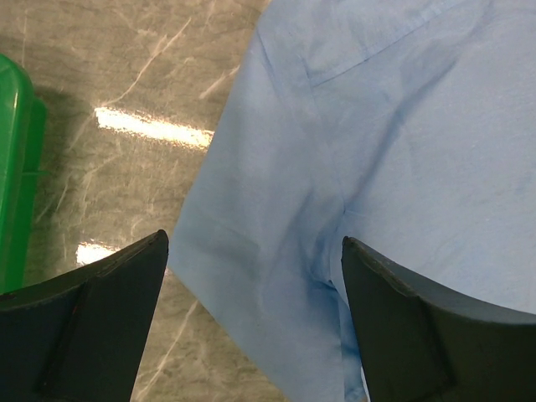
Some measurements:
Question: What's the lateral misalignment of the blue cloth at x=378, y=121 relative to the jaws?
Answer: Probably 0.099 m to the right.

